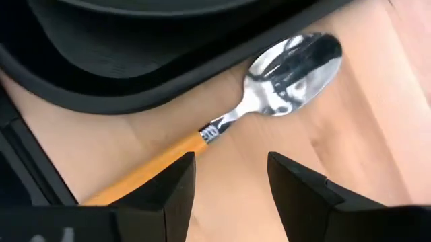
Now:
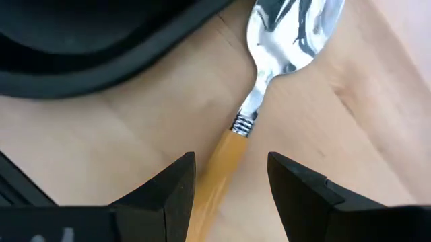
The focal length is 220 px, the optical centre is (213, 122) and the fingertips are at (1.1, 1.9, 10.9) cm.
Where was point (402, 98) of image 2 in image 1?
[367, 158]
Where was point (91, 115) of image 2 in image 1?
[116, 130]
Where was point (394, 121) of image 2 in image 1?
[359, 177]
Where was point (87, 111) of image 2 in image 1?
[113, 126]
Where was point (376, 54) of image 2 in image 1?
[351, 118]
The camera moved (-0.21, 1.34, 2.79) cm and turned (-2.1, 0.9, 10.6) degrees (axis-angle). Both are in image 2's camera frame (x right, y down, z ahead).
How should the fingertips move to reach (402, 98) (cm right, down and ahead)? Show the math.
Match in image 1: (367, 158)
Lens distortion: small
With the camera's turn undone = (367, 158) rotated by (2.1, -0.9, -10.6) degrees = (365, 121)
Disparity in x = 365 - 402 = -37 px
Pixels from centre = 365 - 213 = 152 px
Depth = (focal length · move right - pixels from centre · move ahead) / disparity = (220 · (-0.21) - 152 · 2.79) / (-37) = (-46.2 - 424.08) / (-37) = -470.28 / (-37) = 12.7 cm
Right of the camera ≈ 11.1 cm
Down from the camera ≈ -1.4 cm
Offset = (right, down, depth) - fingertips = (11.1, -1.4, 12.7) - (1.1, 1.9, 10.9) = (10.0, -3.3, 1.8) cm
Would the fingertips close on that exact spot? no
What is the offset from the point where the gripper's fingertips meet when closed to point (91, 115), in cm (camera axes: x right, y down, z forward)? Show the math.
Match in image 1: (116, 130)
Lens distortion: small
With the camera's turn undone = (116, 130) rotated by (2.1, -0.9, -10.6) degrees = (114, 140)
Disparity in y = 140 - 115 = 25 px
Pixels from centre = 140 - 122 = 18 px
Depth = (focal length · move down - pixels from centre · move ahead) / disparity = (220 · 1.34 - 18 · 2.79) / 25 = (294.8 - 50.22) / 25 = 244.58 / 25 = 9.8 cm
Right of the camera = (x - centre x) · depth / focal length = (91 - 213) · 9.8 / 220 = -5.4 cm
Down from the camera = (y - centre y) · depth / focal length = (115 - 122) · 9.8 / 220 = -0.3 cm
Offset = (right, down, depth) - fingertips = (-5.4, -0.3, 9.8) - (1.1, 1.9, 10.9) = (-6.5, -2.2, -1.1) cm
Would the fingertips close on that exact spot? no
